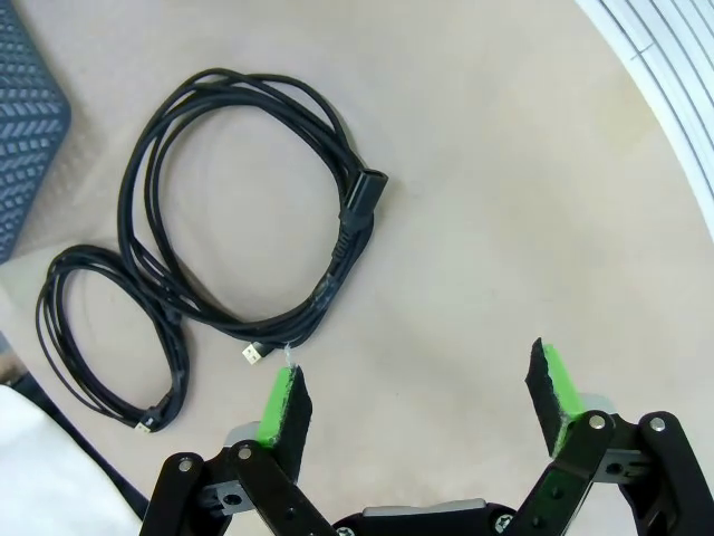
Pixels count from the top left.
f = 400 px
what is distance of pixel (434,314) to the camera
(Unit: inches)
Approximately 10.0 inches.
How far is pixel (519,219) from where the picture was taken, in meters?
The depth is 0.227 meters.
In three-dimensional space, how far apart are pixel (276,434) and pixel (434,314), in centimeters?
Around 16.6 centimeters, point to point.
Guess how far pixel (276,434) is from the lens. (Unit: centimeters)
Approximately 10.5 centimeters.
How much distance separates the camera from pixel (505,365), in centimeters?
Somewhere near 25.8 centimeters.
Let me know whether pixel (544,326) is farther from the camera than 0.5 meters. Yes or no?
No.
